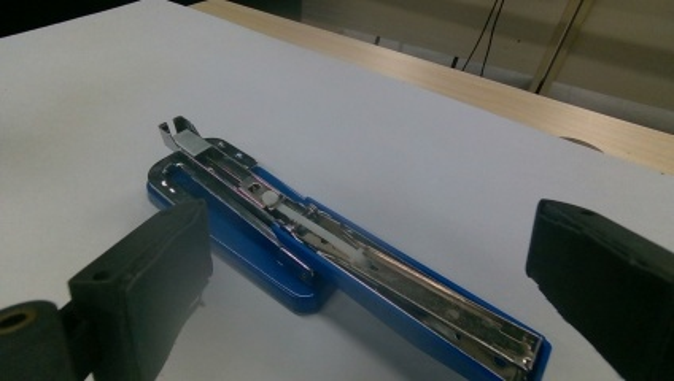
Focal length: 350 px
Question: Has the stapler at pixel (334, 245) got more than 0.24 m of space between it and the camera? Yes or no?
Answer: No

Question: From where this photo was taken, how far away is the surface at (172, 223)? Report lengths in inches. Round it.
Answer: 3

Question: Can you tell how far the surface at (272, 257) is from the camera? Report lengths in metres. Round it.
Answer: 0.17

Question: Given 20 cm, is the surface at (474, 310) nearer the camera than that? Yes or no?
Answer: Yes

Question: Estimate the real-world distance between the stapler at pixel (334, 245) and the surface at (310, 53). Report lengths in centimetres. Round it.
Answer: 27

